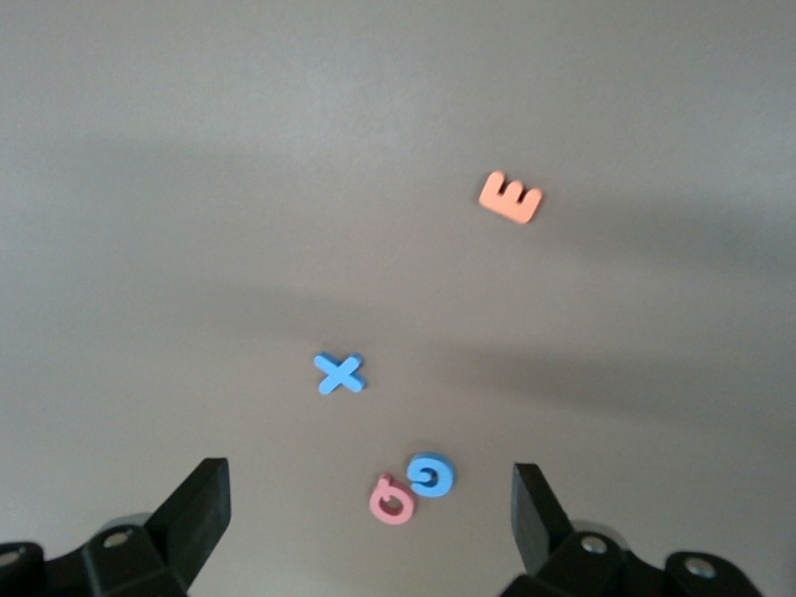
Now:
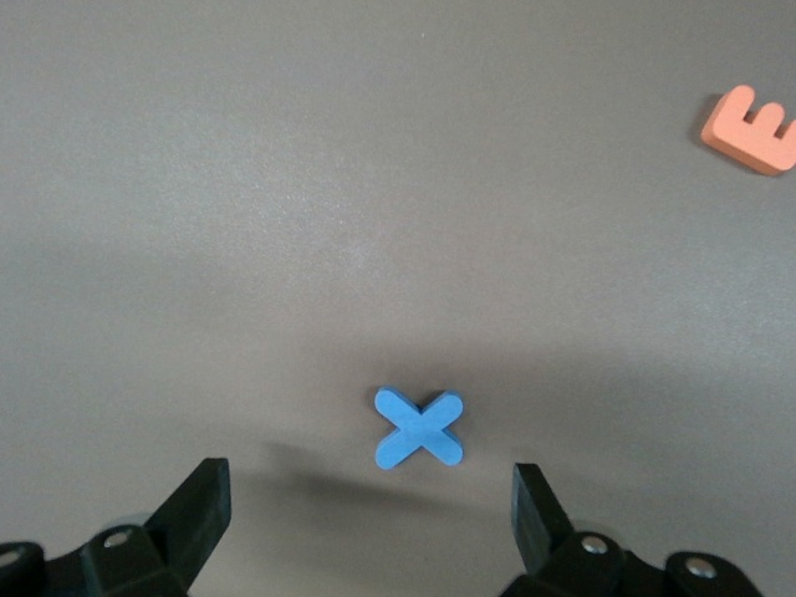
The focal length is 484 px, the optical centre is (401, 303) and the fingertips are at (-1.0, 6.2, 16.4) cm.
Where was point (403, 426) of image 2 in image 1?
[329, 373]
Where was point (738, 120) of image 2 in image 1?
[494, 193]
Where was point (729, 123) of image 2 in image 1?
[489, 195]
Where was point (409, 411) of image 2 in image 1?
[332, 365]
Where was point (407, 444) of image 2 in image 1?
[333, 382]
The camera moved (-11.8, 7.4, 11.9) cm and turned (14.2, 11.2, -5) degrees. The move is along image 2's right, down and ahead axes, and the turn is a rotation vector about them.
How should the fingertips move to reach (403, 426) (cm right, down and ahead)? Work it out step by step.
Same point in image 1: (329, 373)
Lens distortion: small
With the camera's turn undone = (329, 373) rotated by (-14.2, -11.2, 5) degrees = (206, 498)
Parallax in x = 206 - 403 = -197 px
Pixels from centre = 206 - 401 = -195 px
Depth = (focal length · move right - pixels from centre · move ahead) / parallax = (484 · (-11.8) - (-195) · 11.9) / (-197) = (-5711.2 - (-2320.5)) / (-197) = -3390.7 / (-197) = 17.2 cm
Right of the camera = (x - centre x) · depth / focal length = (403 - 401) · 17.2 / 484 = 0.1 cm
Down from the camera = (y - centre y) · depth / focal length = (426 - 303) · 17.2 / 484 = 4.4 cm
From the fingertips = (right, down, depth) - fingertips = (0.1, 4.4, 17.2) - (-1.0, 6.2, 16.4) = (1.1, -1.8, 0.8) cm
Between the fingers? maybe
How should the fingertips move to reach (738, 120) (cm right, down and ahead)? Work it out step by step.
Same point in image 1: (494, 193)
Lens distortion: small
With the camera's turn undone = (494, 193) rotated by (-14.2, -11.2, 5) degrees = (401, 320)
Parallax in x = 401 - 738 = -337 px
Pixels from centre = 401 - 401 = 0 px
Depth = (focal length · move right - pixels from centre · move ahead) / parallax = (484 · (-11.8) - 0 · 11.9) / (-337) = (-5711.2 - 0) / (-337) = -5711.2 / (-337) = 16.9 cm
Right of the camera ≈ 11.9 cm
Down from the camera ≈ -6.5 cm
From the fingertips = (right, down, depth) - fingertips = (11.9, -6.5, 16.9) - (-1.0, 6.2, 16.4) = (12.9, -12.7, 0.5) cm
Between the fingers? no
